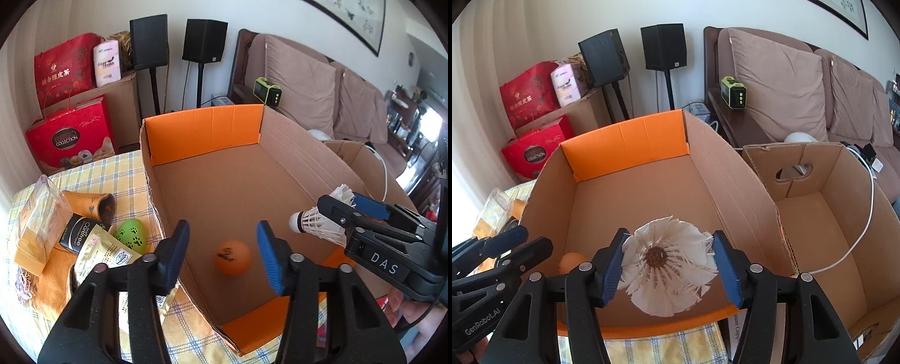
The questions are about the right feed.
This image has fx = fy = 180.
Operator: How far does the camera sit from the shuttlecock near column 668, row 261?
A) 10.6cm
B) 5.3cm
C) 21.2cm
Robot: A) 10.6cm
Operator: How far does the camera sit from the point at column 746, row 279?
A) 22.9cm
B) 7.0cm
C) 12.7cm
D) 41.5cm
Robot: B) 7.0cm
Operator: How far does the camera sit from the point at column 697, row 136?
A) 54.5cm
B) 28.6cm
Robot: B) 28.6cm
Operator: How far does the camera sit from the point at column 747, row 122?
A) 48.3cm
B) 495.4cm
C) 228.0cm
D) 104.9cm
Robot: A) 48.3cm
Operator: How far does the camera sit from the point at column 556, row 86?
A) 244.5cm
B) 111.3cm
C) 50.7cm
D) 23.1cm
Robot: C) 50.7cm
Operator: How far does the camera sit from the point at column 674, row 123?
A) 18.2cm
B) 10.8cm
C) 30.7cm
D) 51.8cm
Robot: C) 30.7cm
